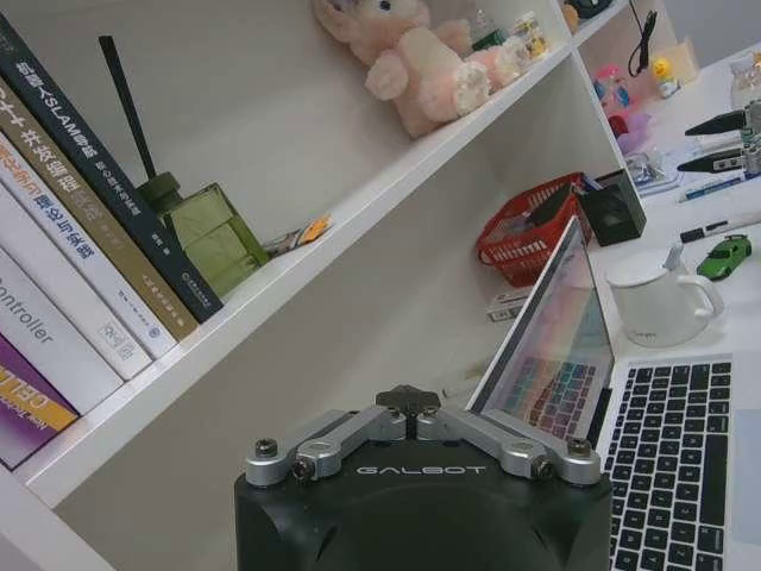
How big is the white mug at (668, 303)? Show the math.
True span ≈ 12.0 cm
Edge pixels: (646, 249), (683, 341)
Span in pixels = √((683 - 646)² + (341 - 249)²) = 99 px
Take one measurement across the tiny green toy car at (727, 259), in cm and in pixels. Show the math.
True span ≈ 4.1 cm
Edge pixels: (714, 246), (735, 267)
Span in pixels = √((735 - 714)² + (267 - 246)²) = 30 px
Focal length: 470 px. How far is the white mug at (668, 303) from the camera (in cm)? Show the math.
Distance = focal length · true span / span in pixels = 470 · 12.0 / 99 = 57.0 cm
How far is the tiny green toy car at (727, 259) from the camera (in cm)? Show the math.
Distance = focal length · true span / span in pixels = 470 · 4.1 / 30 = 64.2 cm
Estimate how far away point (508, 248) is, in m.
0.85
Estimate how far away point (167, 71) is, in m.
0.56
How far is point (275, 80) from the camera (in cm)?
67.1
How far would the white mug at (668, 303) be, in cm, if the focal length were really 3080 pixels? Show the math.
Distance = focal length · true span / span in pixels = 3080 · 12.0 / 99 = 373.3 cm
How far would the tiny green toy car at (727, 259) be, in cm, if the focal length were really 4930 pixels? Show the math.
Distance = focal length · true span / span in pixels = 4930 · 4.1 / 30 = 673.8 cm
